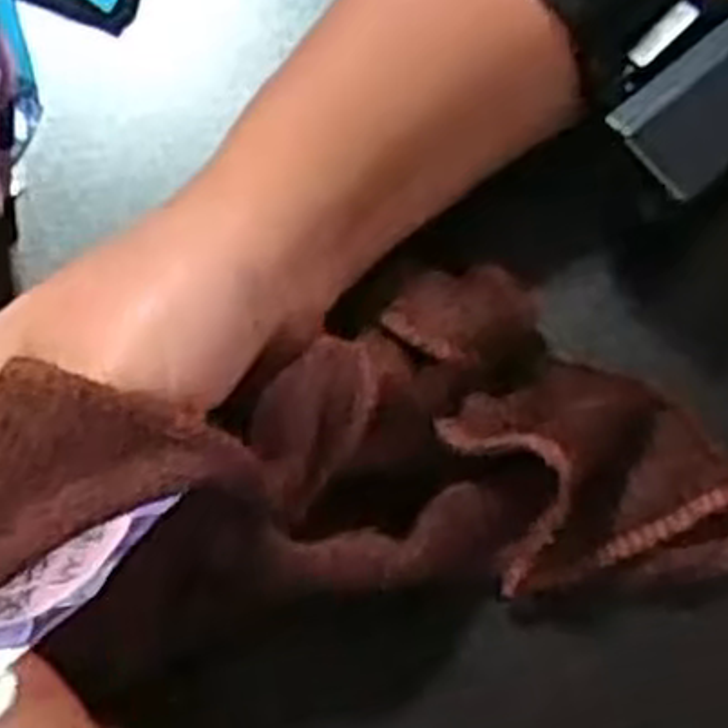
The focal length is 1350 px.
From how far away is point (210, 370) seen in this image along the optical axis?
11.75 inches

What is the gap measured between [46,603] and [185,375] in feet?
0.210

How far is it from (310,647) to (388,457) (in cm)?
5.0

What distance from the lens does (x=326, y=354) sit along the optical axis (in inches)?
12.05

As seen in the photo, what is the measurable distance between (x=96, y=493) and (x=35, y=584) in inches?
0.98

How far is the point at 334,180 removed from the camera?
311mm

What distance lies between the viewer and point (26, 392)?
272 mm

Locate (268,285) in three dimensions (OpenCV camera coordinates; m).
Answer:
(-0.021, -0.018, 0.305)

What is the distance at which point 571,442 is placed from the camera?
0.325 meters

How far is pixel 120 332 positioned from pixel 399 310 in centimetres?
7.4

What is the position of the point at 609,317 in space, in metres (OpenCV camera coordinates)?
(0.065, -0.012, 0.353)

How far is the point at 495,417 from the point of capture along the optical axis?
330 mm

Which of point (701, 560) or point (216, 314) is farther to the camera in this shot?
point (701, 560)

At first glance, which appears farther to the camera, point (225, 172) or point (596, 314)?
point (596, 314)

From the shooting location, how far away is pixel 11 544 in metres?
0.269

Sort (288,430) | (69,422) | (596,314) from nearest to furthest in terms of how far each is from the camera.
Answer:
1. (69,422)
2. (288,430)
3. (596,314)

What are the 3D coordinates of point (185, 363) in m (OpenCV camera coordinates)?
(-0.039, 0.000, 0.295)

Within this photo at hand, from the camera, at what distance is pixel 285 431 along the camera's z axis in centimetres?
30.3

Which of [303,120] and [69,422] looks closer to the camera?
[69,422]

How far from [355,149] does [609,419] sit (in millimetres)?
89

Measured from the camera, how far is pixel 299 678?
0.322m

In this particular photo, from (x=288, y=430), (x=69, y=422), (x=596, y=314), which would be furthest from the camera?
(x=596, y=314)

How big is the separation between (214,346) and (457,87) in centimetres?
8.6
